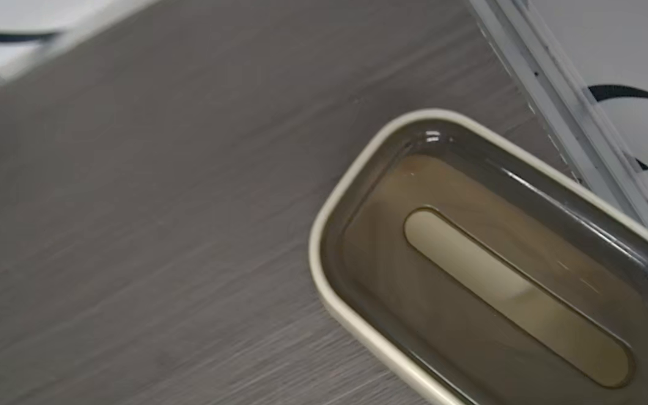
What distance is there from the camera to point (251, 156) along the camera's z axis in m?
0.315

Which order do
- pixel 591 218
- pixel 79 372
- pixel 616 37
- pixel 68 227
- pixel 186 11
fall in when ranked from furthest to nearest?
1. pixel 186 11
2. pixel 616 37
3. pixel 68 227
4. pixel 79 372
5. pixel 591 218

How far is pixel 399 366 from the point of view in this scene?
0.632 feet

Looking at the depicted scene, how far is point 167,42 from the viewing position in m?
0.356

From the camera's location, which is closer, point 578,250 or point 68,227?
point 578,250

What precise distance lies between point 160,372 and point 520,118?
30.6 cm

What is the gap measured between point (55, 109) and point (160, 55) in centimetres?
9.9

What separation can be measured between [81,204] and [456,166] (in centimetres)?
27.5

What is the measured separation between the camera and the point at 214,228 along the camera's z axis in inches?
11.73

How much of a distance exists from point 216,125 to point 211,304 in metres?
0.132

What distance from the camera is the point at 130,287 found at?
0.287 meters

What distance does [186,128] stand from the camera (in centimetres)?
32.7

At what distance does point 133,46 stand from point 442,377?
0.341 m

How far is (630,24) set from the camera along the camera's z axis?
0.316 m

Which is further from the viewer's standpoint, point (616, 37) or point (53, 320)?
point (616, 37)

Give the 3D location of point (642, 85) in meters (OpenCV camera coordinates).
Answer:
(0.223, -0.074, 0.325)

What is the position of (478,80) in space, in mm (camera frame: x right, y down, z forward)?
(111, -80, 326)

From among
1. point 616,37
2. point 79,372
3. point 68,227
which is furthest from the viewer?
point 616,37

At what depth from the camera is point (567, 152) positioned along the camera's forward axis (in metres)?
0.311

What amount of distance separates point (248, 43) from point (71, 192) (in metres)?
0.182

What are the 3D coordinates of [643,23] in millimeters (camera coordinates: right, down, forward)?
(208, -107, 308)

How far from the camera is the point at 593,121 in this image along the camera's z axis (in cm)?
32.2

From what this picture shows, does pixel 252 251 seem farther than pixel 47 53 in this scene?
No
